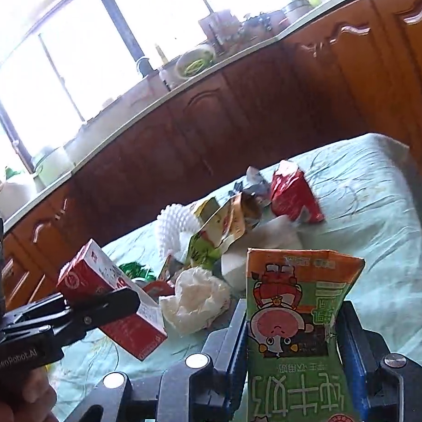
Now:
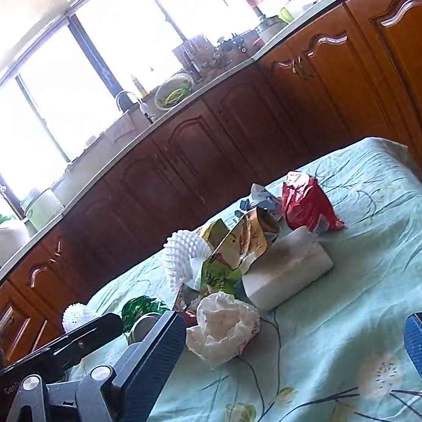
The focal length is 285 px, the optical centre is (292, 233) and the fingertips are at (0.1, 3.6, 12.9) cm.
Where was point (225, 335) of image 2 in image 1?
[195, 308]
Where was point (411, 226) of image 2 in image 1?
[384, 230]
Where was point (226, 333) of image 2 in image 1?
[196, 306]
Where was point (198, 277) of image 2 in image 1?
[186, 250]
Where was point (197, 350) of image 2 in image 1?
[170, 318]
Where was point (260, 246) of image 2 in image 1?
[239, 230]
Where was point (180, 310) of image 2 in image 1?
[164, 279]
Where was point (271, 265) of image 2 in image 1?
[248, 249]
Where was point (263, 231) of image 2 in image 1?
[244, 216]
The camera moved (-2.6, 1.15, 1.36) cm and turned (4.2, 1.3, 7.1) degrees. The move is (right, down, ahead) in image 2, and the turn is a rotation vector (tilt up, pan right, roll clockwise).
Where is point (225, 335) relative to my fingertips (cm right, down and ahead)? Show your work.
Same point in image 1: (195, 308)
Lens distortion: small
With the camera's turn undone = (195, 308) rotated by (-4.2, -1.3, -7.1) degrees = (197, 344)
Disparity in x = 197 - 225 = -28 px
Pixels from centre = 197 - 292 = -95 px
Depth = (focal length × move right - pixels from centre × move ahead) / disparity = (285 × (-2.6) - (-95) × 1.36) / (-28) = (-741 - (-129.2)) / (-28) = -611.8 / (-28) = 21.8 cm
Right of the camera ≈ -5.5 cm
Down from the camera ≈ 8.4 cm
Offset = (right, down, depth) - fingertips = (-5.5, 8.4, 21.8) - (0.1, 3.6, 12.9) = (-5.6, 4.8, 8.9) cm
Between the fingers? no
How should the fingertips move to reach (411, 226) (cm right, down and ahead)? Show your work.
Same point in image 1: (384, 230)
Lens distortion: too large to triangulate
Estimated depth ≈ 23.0 cm
Right of the camera ≈ 10.2 cm
Down from the camera ≈ -0.6 cm
Offset = (right, down, depth) - fingertips = (10.2, -0.6, 23.0) - (0.1, 3.6, 12.9) = (10.1, -4.2, 10.1) cm
Between the fingers? no
